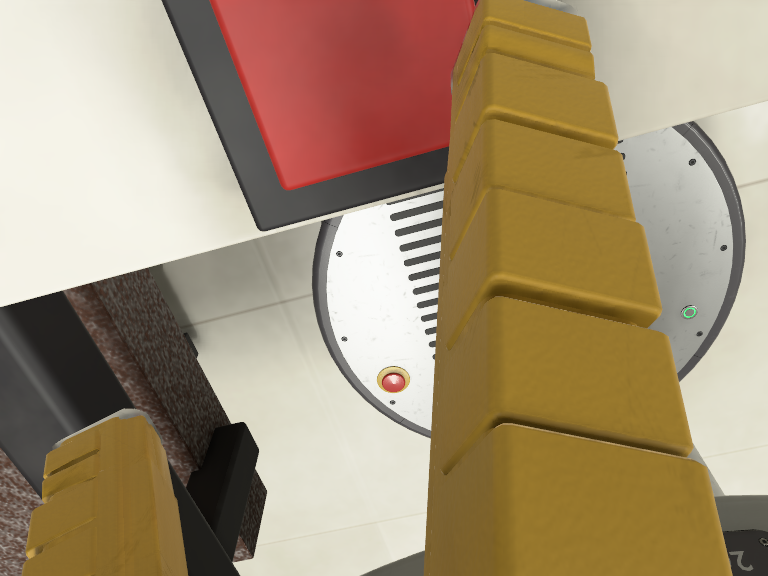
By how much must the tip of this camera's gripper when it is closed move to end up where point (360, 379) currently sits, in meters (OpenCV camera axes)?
(-0.037, 0.114, 0.748)

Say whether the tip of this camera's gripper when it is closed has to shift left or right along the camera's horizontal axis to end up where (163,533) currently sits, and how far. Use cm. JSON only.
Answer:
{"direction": "left", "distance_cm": 4.3}

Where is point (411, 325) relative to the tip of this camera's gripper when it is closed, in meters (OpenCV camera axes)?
(0.034, 0.034, 0.703)

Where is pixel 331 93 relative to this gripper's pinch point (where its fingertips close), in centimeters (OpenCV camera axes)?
(-1.4, -5.8, -1.2)

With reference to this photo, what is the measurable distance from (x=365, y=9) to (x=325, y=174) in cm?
3.5

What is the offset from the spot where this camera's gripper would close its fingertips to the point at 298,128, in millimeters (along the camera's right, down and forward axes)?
(-22, -52, -8)

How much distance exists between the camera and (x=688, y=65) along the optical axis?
7.01 inches

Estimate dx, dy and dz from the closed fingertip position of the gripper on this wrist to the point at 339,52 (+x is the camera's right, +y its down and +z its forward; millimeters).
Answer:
(-12, -65, -16)

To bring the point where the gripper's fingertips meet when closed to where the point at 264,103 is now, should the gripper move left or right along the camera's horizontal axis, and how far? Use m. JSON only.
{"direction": "left", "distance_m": 0.028}

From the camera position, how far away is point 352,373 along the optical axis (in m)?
0.884

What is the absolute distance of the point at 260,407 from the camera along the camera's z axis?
4.042ft

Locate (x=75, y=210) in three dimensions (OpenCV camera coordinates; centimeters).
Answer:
(-10.0, -2.5, 20.0)

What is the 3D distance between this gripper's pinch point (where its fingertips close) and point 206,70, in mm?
86

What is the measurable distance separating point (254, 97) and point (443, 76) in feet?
0.129

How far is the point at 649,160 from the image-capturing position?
2.392 feet

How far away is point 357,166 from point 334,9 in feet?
0.105

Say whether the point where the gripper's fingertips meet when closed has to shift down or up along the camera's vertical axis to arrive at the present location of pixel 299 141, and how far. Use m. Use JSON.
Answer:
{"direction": "up", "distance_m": 0.049}

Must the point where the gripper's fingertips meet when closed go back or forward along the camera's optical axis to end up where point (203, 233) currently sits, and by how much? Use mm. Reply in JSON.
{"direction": "forward", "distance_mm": 64}

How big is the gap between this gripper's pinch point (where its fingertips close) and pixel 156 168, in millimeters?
107

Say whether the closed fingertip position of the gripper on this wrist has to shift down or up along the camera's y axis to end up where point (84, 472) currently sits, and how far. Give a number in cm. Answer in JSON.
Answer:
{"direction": "down", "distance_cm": 2.0}
